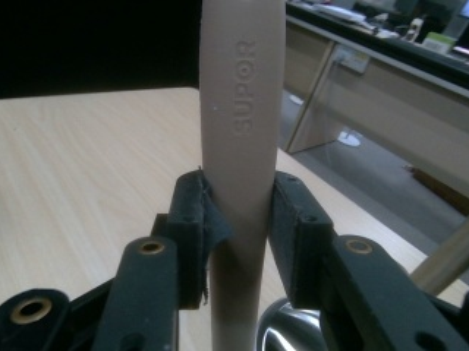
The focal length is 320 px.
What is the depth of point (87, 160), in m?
0.433
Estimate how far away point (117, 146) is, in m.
0.473
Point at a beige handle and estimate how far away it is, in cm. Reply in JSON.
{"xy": [244, 25], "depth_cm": 7.8}
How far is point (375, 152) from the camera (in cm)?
206.5
